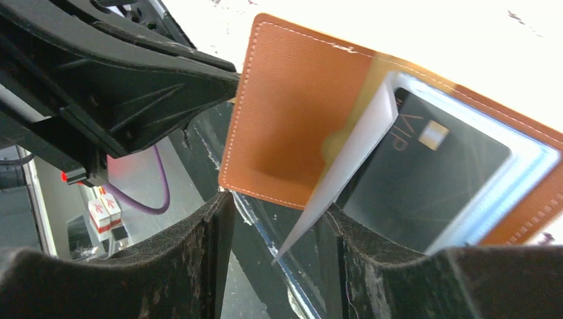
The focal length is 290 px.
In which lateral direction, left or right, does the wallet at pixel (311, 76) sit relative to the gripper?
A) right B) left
A) right

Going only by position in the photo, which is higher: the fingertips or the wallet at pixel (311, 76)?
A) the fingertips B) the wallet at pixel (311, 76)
B) the wallet at pixel (311, 76)

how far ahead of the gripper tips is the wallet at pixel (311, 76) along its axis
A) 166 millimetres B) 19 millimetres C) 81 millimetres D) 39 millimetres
D) 39 millimetres

